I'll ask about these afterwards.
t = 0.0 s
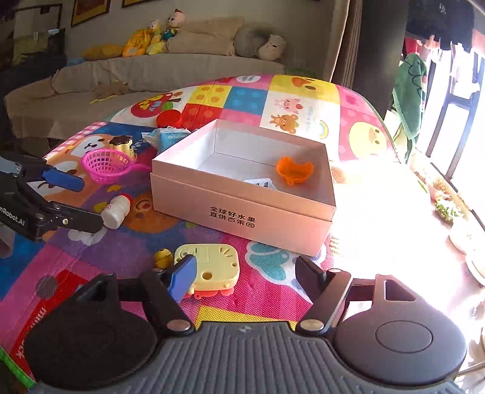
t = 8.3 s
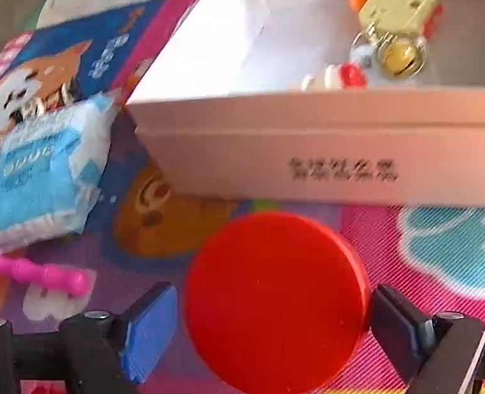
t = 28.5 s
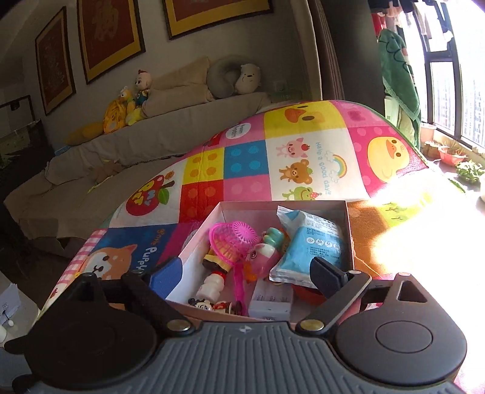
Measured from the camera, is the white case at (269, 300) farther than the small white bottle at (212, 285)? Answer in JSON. {"value": false}
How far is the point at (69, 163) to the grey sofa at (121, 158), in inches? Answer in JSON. {"value_in": 29.8}
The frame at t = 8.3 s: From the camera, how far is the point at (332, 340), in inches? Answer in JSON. {"value_in": 4.7}
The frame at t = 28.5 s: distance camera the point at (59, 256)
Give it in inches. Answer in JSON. {"value_in": 51.2}
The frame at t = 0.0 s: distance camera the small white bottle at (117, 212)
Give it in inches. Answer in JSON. {"value_in": 8.8}
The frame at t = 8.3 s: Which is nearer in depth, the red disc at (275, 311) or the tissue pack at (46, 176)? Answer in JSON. {"value": "red disc"}
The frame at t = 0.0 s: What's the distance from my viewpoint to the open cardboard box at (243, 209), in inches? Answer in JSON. {"value_in": 8.9}
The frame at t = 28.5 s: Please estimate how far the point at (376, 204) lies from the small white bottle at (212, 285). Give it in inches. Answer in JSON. {"value_in": 13.3}
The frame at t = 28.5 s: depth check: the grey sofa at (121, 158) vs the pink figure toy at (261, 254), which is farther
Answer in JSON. {"value": "grey sofa"}
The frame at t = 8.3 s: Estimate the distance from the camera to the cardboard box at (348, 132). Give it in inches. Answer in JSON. {"value_in": 7.4}
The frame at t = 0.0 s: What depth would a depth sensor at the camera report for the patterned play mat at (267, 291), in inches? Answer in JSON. {"value_in": 7.8}
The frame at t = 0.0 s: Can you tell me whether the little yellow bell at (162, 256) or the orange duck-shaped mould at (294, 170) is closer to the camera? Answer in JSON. {"value": "little yellow bell"}
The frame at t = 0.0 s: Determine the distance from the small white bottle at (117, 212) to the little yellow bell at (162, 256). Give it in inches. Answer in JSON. {"value_in": 3.3}
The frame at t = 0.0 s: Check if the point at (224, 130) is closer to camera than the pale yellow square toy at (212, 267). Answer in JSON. {"value": false}
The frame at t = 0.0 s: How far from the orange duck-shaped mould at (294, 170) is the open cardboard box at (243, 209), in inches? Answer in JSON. {"value_in": 6.8}
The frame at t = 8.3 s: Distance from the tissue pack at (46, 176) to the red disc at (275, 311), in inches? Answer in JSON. {"value_in": 7.3}
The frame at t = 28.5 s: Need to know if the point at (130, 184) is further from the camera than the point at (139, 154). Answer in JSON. {"value": false}
